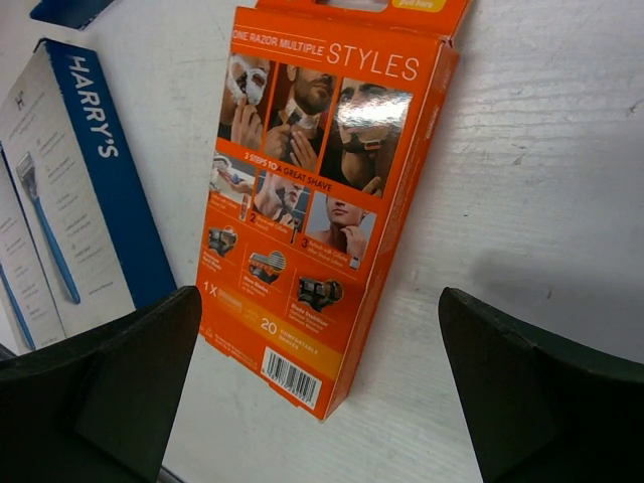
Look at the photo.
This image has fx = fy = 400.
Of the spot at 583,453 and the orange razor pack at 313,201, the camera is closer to the spot at 583,453.
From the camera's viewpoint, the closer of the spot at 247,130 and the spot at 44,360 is the spot at 44,360.
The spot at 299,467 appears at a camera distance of 24.0 centimeters.
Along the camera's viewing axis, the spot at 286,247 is 18.2 centimeters out.
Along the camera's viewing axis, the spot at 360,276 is 16.5 centimeters out.
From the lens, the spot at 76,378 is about 7.7 centimeters away.
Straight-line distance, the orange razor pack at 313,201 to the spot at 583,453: 12.6 centimeters.
